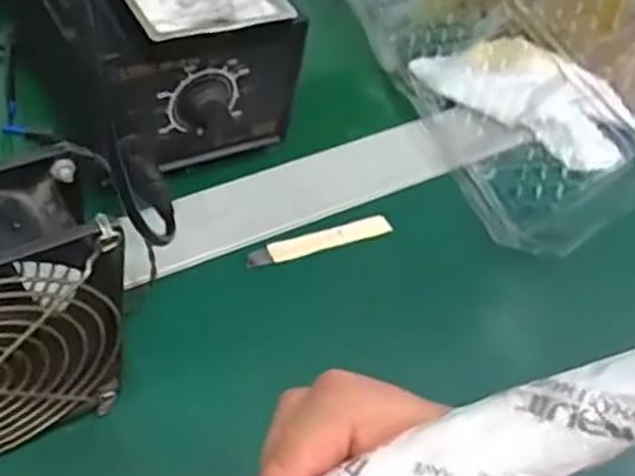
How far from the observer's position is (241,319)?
1.211ft

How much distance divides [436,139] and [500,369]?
134mm

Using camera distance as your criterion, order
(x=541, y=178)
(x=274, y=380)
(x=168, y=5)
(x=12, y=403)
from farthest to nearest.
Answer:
(x=541, y=178), (x=274, y=380), (x=168, y=5), (x=12, y=403)

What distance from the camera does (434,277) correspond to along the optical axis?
1.384ft

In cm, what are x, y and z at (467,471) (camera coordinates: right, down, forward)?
(3.1, 5.0, 16.6)

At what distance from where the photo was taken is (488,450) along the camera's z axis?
166mm

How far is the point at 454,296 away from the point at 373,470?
0.843 ft

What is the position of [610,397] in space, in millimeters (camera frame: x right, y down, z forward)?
(56, 31, 156)

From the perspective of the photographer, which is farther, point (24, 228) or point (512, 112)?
point (512, 112)

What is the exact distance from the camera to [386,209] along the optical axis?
0.422 m

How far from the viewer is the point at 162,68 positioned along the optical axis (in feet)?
1.152

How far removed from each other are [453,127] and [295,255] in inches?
5.28

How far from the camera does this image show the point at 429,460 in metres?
0.169

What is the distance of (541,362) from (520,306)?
0.035 m

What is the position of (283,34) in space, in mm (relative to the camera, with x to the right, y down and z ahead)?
(-17, -100, 371)

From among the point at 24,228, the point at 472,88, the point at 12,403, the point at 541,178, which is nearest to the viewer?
the point at 24,228

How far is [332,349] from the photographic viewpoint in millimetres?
399

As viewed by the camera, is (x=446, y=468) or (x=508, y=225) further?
(x=508, y=225)

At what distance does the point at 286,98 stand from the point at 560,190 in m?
0.150

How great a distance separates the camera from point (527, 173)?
1.391ft

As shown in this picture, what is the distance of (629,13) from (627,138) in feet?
0.219

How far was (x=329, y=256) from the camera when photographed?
0.403 m
